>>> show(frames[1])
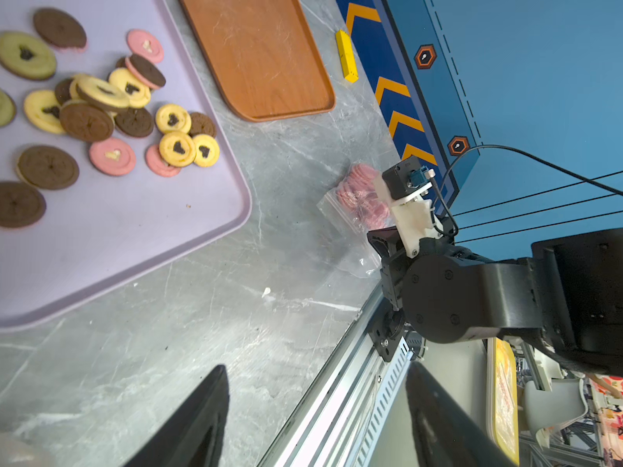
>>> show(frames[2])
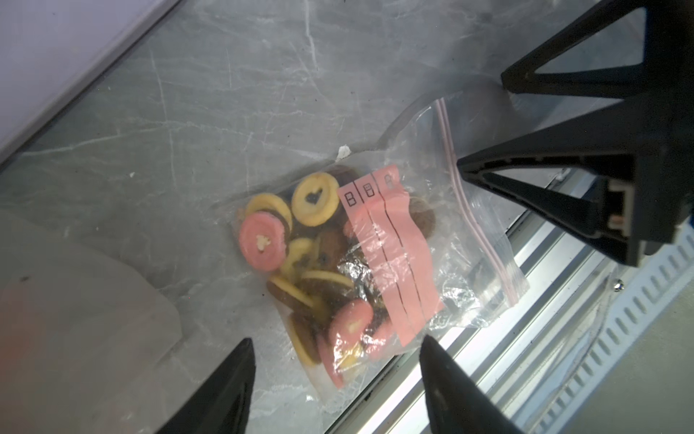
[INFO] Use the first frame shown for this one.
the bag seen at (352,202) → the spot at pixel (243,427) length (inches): 11.2
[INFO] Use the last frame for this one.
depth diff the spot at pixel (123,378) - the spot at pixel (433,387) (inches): 2.7
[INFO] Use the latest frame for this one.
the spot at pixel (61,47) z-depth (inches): 5.2
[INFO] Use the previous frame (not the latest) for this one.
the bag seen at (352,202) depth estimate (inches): 15.3
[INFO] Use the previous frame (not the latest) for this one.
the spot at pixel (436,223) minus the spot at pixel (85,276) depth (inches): 3.6
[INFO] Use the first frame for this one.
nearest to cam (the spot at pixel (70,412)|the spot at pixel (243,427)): spot at pixel (70,412)
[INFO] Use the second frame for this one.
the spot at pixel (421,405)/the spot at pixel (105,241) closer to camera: spot at pixel (105,241)
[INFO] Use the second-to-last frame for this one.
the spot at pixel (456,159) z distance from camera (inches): 22.8
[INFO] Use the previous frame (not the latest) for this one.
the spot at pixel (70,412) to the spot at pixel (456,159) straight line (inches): 27.0
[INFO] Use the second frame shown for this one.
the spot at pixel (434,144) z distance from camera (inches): 6.6
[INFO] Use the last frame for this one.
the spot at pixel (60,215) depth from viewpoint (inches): 5.6
